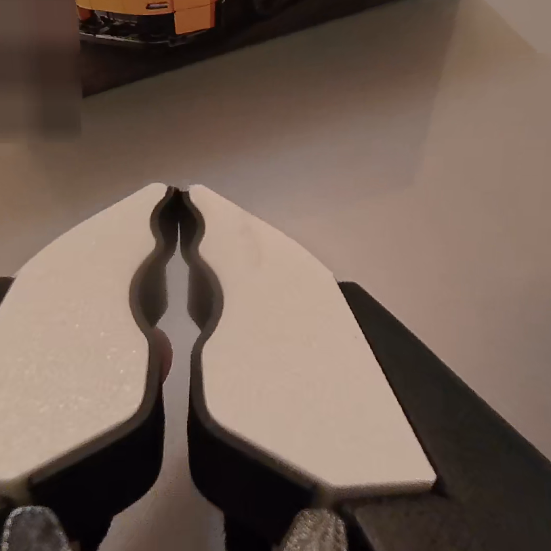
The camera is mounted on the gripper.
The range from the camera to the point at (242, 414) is 3 inches.
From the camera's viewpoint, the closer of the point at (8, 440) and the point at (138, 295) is the point at (8, 440).
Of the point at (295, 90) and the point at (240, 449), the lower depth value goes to the point at (240, 449).
